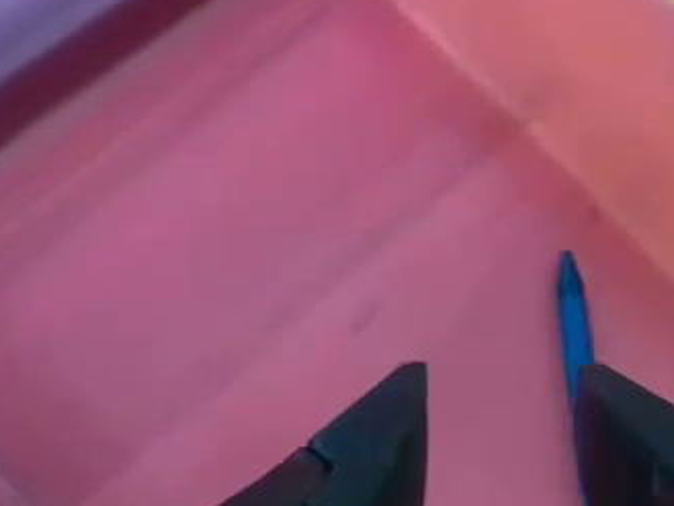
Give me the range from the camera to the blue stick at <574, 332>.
I'd say 17.2 cm.

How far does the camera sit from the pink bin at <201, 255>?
Looks like 19.0 cm.

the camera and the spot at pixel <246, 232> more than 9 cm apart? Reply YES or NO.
YES

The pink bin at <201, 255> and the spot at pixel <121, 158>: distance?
Approximately 3.7 cm.

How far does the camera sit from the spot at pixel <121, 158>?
20.0 cm or so.

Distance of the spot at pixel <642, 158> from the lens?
Somewhere near 16.5 cm.

